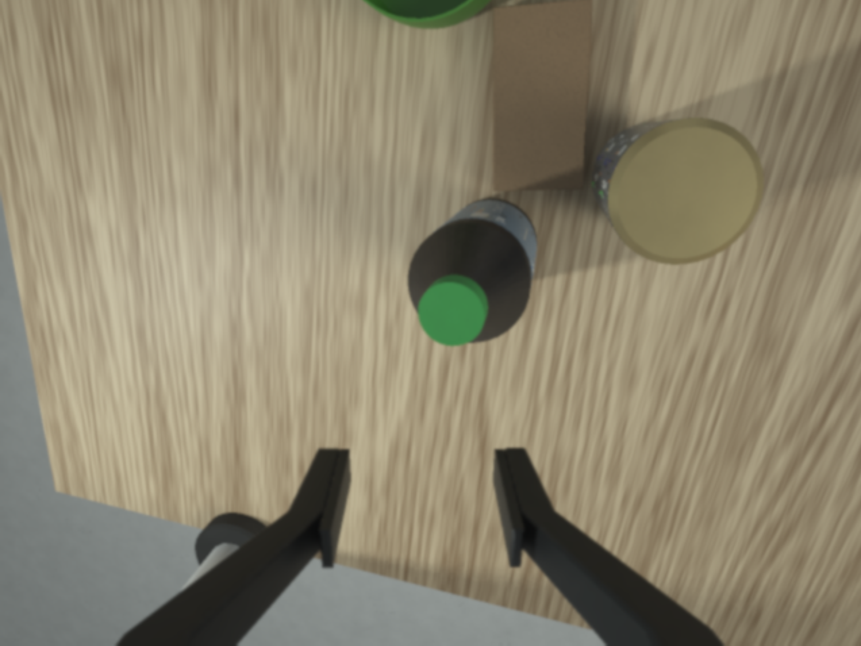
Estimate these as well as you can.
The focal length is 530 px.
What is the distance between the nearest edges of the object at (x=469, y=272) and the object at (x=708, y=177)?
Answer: 4.5 centimetres
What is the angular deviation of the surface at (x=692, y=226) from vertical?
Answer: 90°
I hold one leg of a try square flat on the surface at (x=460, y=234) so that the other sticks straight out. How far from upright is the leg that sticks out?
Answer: 59°
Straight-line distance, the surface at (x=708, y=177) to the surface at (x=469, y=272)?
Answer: 11.4 centimetres
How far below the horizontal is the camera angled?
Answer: 67°
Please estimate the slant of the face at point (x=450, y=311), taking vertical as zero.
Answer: 90°
